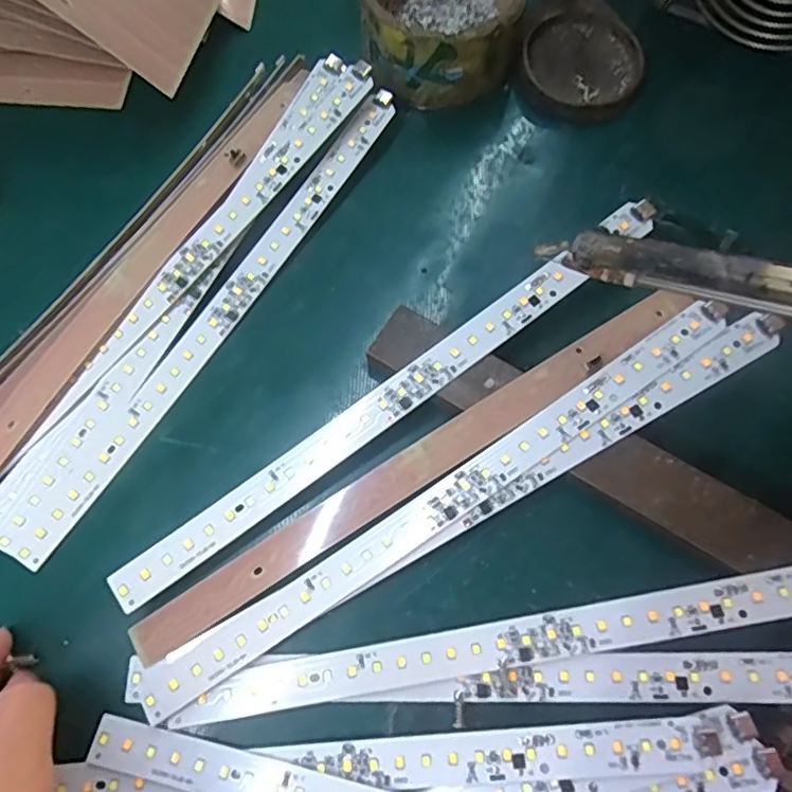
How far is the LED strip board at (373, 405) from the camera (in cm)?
26.1
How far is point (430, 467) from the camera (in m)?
0.25
